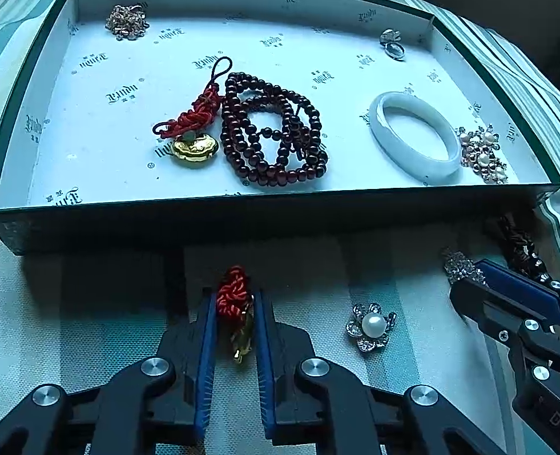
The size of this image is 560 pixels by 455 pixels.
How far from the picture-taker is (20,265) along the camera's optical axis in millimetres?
113

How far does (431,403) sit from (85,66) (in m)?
0.232

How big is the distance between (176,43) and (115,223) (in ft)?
0.513

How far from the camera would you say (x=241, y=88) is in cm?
18.2

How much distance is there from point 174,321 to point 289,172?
0.266 ft

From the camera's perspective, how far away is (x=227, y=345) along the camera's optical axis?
0.405 ft

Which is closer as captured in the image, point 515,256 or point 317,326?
point 317,326

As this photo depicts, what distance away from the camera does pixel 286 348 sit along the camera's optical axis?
9.1 centimetres

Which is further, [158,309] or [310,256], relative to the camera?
[310,256]

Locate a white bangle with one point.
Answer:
(414, 133)

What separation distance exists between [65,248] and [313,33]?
242mm

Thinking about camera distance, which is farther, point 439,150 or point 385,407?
point 439,150

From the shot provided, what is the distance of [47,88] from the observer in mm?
151

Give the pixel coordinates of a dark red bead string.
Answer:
(273, 130)

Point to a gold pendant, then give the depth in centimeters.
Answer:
(234, 301), 12.3 centimeters

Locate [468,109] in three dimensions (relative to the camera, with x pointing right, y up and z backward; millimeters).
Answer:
(168, 99, -265)

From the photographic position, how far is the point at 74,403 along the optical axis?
64 mm

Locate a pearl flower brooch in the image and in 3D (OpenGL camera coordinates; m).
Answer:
[370, 327], at (0.037, -0.040, -0.136)

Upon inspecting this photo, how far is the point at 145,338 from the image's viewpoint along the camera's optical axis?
0.117 metres

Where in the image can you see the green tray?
[270,216]

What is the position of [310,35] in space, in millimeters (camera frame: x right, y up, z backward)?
(28, 153, -252)

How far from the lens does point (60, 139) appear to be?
0.476ft
